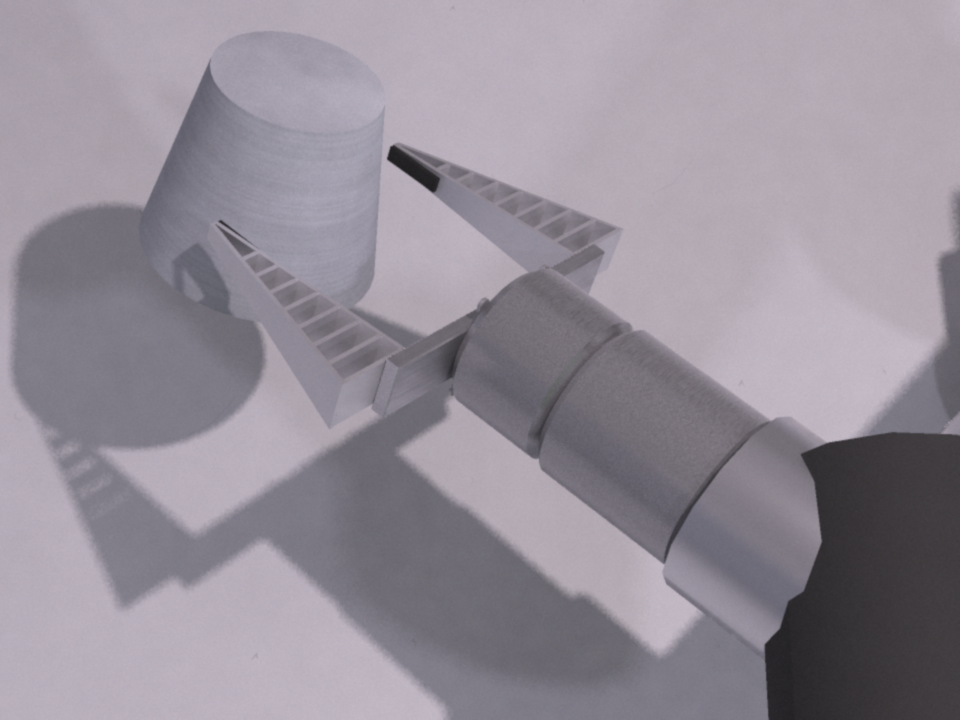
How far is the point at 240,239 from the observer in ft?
2.135

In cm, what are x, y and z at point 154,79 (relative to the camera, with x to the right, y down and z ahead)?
(-15.9, -13.7, 92.2)

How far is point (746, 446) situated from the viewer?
59.3cm

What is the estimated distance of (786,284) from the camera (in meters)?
0.877

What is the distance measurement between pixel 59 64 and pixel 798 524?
49.9 cm

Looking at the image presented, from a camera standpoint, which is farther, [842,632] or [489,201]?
[489,201]

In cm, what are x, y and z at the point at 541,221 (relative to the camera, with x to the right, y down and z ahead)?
(2.3, -5.3, 71.8)

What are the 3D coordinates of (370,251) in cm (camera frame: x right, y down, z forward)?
(-4.1, -4.0, 70.7)

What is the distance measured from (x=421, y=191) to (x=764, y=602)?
0.367 meters

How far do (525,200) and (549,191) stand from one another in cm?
18.3

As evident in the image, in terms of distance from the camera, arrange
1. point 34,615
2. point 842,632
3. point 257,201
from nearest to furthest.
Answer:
1. point 842,632
2. point 257,201
3. point 34,615

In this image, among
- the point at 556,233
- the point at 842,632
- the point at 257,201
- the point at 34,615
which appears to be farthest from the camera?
the point at 34,615

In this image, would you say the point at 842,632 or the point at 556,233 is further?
the point at 556,233

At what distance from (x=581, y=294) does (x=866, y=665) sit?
6.41 inches

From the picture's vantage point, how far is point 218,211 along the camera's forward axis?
66.9cm

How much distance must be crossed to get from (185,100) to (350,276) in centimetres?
25.7

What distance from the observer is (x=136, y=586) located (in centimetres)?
79.6

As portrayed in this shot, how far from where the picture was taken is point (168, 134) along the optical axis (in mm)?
907

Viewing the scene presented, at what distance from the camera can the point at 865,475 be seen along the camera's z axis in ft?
1.893

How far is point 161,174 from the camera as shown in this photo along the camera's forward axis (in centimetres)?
69.6

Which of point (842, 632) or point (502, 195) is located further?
point (502, 195)

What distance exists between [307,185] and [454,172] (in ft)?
0.258

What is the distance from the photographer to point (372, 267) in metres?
0.716
